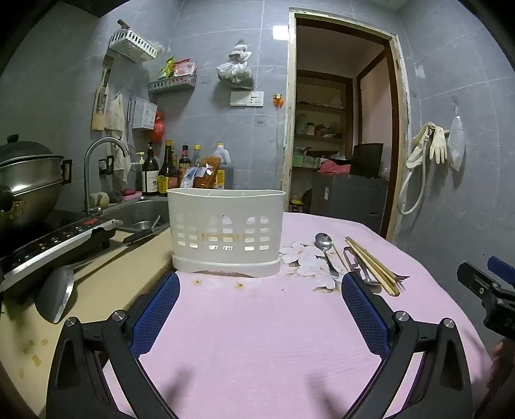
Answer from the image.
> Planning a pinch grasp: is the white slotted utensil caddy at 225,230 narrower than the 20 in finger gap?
Yes.
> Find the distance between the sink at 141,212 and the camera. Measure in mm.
About 772 mm from the camera.
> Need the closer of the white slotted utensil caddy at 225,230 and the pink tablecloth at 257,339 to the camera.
It's the pink tablecloth.
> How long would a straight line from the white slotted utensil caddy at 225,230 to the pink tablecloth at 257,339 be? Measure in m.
Best guess: 0.16 m.
